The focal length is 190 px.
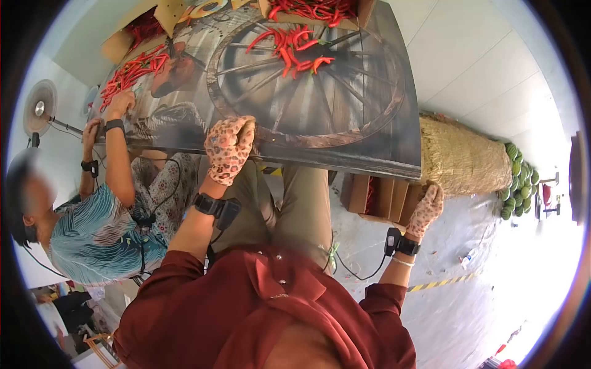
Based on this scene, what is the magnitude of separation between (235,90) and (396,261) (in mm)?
540

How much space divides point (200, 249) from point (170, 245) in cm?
6.8

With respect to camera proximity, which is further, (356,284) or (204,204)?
(356,284)

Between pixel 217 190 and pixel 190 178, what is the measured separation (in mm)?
376

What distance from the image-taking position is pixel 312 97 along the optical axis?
367 mm

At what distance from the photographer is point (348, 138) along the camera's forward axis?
1.168 ft

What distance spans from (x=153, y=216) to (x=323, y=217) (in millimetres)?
544

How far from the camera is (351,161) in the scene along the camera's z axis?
1.160ft

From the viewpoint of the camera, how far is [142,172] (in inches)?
25.09

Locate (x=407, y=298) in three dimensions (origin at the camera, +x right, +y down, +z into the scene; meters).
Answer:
(0.797, 0.855, 0.992)

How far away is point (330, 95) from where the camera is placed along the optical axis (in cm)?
36.6

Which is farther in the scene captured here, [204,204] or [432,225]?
[432,225]

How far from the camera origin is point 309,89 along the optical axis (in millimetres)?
367

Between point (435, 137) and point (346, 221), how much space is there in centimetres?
77.5

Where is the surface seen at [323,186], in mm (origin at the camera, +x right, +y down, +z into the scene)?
(71, 19, 503)

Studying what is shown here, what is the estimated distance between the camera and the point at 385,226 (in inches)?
40.59

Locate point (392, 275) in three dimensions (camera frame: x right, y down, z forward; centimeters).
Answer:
(22.9, 22.8, 36.7)

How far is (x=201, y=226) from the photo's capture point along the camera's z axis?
0.336 meters

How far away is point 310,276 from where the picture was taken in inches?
9.92

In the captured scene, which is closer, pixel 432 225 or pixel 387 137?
pixel 387 137

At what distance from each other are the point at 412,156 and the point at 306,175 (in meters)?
0.270
